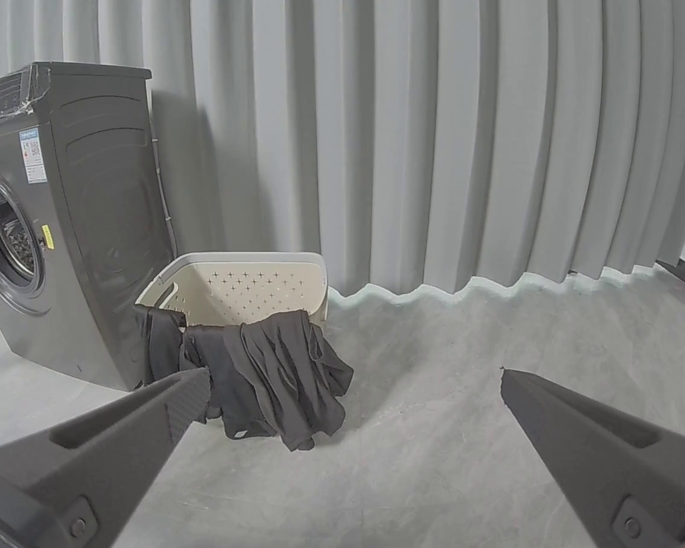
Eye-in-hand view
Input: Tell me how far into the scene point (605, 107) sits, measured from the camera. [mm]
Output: Its depth is about 832 mm.
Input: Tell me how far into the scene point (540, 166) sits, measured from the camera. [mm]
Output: Roughly 938 mm from the viewpoint.
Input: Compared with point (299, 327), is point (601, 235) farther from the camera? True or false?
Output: True
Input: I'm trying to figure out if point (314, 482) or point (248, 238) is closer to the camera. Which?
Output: Point (314, 482) is in front.
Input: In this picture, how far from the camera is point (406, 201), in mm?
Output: I'd say 1012 mm.
